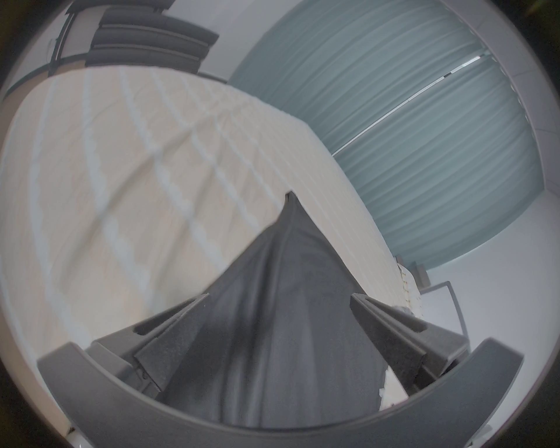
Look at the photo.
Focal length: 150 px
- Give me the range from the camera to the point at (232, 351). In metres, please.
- 0.114 metres
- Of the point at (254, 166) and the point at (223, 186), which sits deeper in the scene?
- The point at (254, 166)
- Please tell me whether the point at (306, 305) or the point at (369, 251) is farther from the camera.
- The point at (369, 251)
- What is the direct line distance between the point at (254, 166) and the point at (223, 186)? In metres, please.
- 0.100 metres
